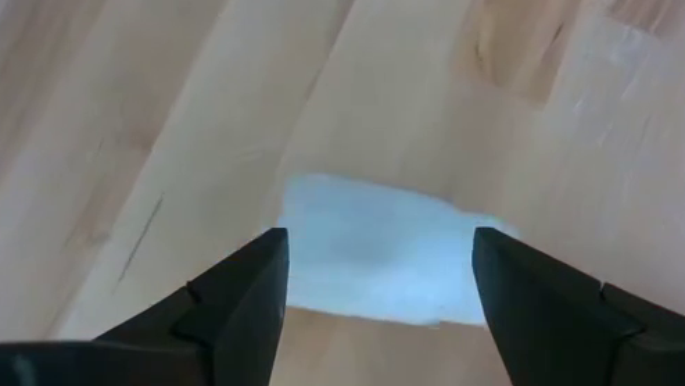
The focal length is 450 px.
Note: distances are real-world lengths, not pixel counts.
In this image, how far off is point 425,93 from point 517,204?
5.6 cm

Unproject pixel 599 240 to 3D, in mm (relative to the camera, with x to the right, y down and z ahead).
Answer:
(100, 18, 173)

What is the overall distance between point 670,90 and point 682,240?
2.40 inches

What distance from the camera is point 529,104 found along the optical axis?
177mm

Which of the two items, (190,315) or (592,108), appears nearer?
(190,315)

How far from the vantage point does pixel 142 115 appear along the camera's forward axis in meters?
0.171

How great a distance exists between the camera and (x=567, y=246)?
17.3cm

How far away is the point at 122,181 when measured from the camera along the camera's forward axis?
6.62 inches

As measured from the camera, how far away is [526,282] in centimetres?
8.2

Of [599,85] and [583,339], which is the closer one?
[583,339]

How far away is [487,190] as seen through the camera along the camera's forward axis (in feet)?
0.569

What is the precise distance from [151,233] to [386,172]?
9.0 cm

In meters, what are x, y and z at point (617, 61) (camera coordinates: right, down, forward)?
(0.113, -0.054, 0.181)

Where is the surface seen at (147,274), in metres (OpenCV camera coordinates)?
(-0.070, 0.029, 0.165)

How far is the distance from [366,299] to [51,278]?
0.113 metres

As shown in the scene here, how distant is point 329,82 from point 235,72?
37mm

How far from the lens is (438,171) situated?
0.173 m

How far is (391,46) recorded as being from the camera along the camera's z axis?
0.582ft

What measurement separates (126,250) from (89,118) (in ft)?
0.170

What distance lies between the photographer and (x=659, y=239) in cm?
17.4
